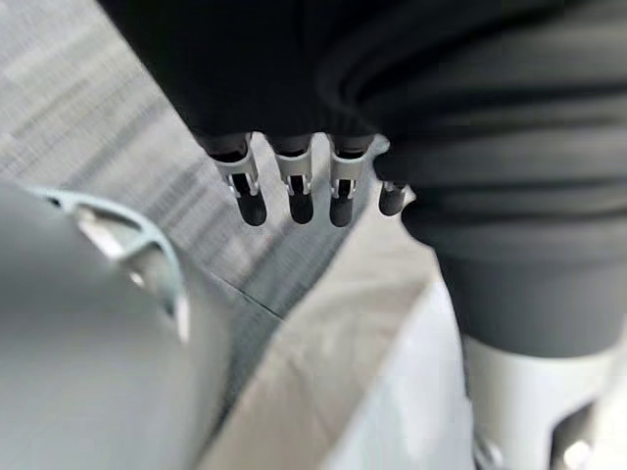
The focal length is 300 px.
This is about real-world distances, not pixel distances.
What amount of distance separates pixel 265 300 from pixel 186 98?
18.32 inches

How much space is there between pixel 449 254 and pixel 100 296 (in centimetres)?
22.9

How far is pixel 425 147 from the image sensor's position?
5.7 cm

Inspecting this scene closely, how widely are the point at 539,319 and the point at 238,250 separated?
0.494 metres

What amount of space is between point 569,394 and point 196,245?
19.90 inches

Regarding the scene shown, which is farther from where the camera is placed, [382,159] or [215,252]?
[215,252]

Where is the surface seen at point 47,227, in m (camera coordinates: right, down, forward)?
(-0.195, -0.012, 0.210)

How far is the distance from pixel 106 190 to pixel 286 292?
33.0cm

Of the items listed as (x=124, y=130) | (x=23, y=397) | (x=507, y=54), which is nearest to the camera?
(x=507, y=54)

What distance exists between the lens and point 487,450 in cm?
8.1

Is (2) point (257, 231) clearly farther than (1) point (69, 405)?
Yes

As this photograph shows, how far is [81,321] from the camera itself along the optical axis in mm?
185

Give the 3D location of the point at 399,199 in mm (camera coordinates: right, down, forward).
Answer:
(43, -25, 163)

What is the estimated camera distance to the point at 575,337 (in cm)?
6.1

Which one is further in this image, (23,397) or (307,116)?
(23,397)

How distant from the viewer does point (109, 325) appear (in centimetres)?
19.4

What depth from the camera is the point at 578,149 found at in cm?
4.7

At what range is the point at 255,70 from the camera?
6.4cm

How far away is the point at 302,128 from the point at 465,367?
80mm

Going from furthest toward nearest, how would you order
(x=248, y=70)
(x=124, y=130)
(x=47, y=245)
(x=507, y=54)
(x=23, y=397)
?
(x=124, y=130) > (x=47, y=245) > (x=23, y=397) > (x=248, y=70) > (x=507, y=54)

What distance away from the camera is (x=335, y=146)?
13.9cm

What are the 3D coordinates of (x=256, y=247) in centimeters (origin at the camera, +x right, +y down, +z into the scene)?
(-11.7, 0.5, 52.9)

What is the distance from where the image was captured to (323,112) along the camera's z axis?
2.91 inches
